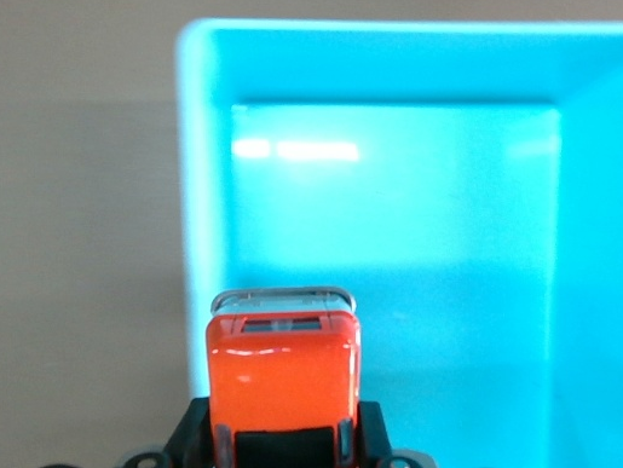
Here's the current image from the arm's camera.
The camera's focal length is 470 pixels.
Input: Next: the point at [287, 59] or the point at [333, 318], which is closer to the camera?
Output: The point at [333, 318].
Input: farther from camera: the point at [376, 13] than the bus near [283, 377]? (Y/N)
Output: Y.
Input: How far off is the point at [451, 38] from whoever took this picture? Give it in cm.
Output: 23.3 cm.
Input: Compare the depth of the point at [564, 134] and the point at [480, 64]. Which is farther?
Output: The point at [564, 134].
Input: How far is the point at [593, 212] from me, looking through this camera? Give it in cm.
Output: 28.8 cm.
Input: Distance between the point at [564, 134] and the bus near [283, 377] please
Give it in cm.
Output: 28.5 cm.
